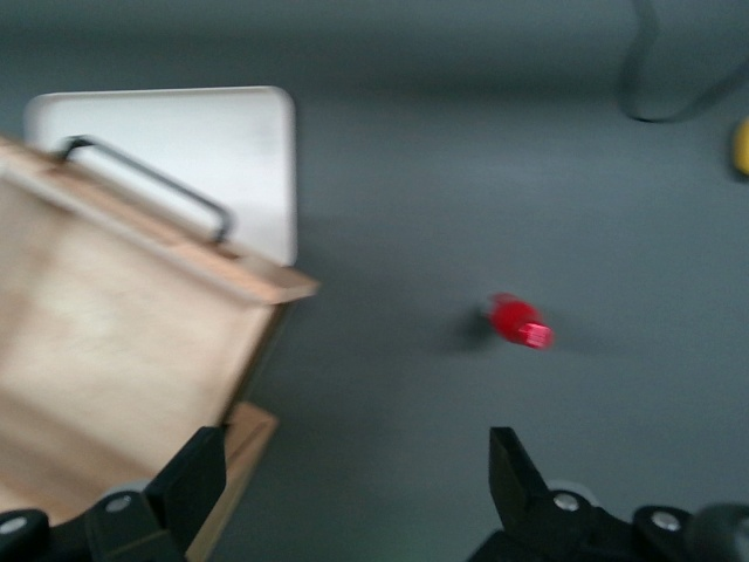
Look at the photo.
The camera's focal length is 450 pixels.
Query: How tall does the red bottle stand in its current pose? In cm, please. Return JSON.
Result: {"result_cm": 19.3}
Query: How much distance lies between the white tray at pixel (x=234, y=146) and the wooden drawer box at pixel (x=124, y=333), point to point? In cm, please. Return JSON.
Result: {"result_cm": 32.2}
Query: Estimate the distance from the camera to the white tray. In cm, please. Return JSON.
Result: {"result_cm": 64.4}
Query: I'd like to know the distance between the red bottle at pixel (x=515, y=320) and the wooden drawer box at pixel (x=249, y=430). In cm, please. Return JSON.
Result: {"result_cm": 39.2}
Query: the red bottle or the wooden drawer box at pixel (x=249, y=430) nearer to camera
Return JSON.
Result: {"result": "red bottle"}
